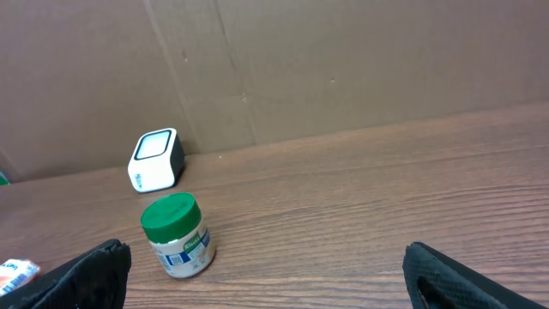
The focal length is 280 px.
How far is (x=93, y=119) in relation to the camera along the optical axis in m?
0.699

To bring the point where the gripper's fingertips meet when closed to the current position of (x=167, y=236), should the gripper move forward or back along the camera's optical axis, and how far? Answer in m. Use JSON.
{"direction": "forward", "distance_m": 0.211}

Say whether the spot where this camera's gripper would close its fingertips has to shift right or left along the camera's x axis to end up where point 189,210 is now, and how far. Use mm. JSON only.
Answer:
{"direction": "left", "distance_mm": 93}

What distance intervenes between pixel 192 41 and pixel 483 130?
57.3cm

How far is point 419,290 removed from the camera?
0.086 metres

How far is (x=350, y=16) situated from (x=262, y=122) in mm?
276

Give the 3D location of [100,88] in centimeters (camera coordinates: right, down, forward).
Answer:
(-40.5, -15.2, 65.3)

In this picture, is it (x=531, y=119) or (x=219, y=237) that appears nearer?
(x=219, y=237)

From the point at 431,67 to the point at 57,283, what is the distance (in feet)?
2.033

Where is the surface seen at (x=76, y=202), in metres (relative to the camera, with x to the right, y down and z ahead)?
(-0.428, 0.107, 0.605)

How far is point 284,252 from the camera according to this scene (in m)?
0.340

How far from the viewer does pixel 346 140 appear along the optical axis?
56.7 centimetres

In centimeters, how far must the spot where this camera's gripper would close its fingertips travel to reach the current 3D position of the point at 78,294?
5.5

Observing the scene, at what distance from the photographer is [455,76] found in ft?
1.750

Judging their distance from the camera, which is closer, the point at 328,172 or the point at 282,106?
the point at 328,172

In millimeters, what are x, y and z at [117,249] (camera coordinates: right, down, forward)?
(-49, 31, 89)

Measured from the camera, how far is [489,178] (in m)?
0.371

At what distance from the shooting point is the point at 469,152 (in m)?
0.433

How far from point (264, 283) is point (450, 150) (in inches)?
14.33

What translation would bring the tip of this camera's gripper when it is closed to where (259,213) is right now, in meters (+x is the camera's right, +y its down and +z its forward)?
(-0.019, 0.056, 0.325)

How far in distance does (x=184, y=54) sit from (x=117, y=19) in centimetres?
15.4

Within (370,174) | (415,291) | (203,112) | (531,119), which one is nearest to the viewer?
(415,291)

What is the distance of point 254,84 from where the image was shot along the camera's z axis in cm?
59.6

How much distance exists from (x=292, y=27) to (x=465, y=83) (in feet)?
1.157

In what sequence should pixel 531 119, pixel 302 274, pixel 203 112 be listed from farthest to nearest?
pixel 203 112
pixel 531 119
pixel 302 274

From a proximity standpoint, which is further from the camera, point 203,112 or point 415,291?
point 203,112

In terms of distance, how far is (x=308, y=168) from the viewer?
19.86 inches
